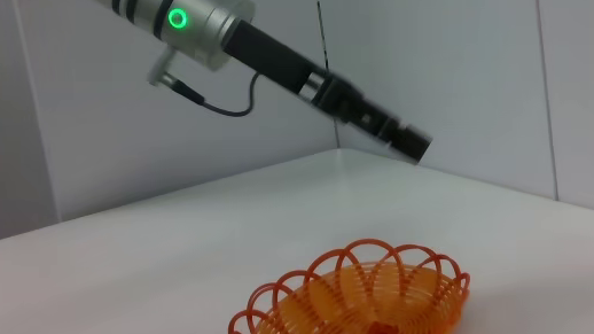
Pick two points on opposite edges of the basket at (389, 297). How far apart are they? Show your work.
Physical size ~ 14.5 cm
Edge pixels: (258, 288), (468, 288)
Apparent size = 468 - 258 = 210 px
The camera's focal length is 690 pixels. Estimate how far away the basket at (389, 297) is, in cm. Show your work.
Depth = focal length * physical size / apparent size = 690 * 14.5 / 210 = 47.6 cm
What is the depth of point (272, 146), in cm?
100.4
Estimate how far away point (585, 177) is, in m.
0.645
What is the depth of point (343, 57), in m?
0.996
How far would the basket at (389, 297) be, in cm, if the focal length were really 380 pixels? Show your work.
Depth = focal length * physical size / apparent size = 380 * 14.5 / 210 = 26.2 cm
